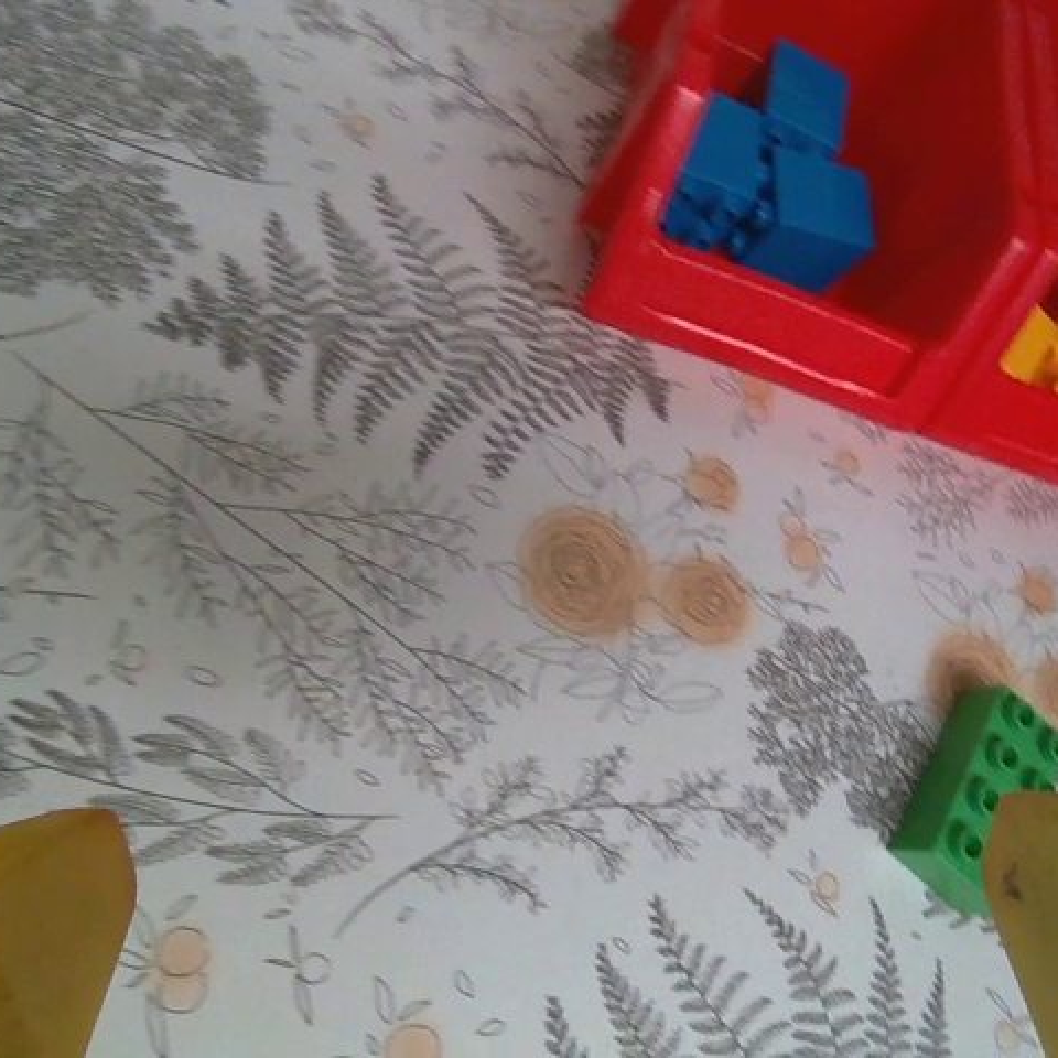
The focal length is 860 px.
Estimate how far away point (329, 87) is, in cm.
27.6
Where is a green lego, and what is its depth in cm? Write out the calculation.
Location: (997, 748)
Edges: (933, 888), (1026, 703)
Size in the image = sqrt((1026 - 933)^2 + (888 - 703)^2) = 207 px
Actual size: about 6.5 cm
Depth = focal length * actual size / size in the image = 860 * 6.5 / 207 = 27.0 cm
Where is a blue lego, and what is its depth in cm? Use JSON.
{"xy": [805, 104], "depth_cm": 30.1}
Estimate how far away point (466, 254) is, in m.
0.27
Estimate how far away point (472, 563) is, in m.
0.24
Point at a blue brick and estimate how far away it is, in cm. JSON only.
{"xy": [814, 236], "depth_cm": 28.6}
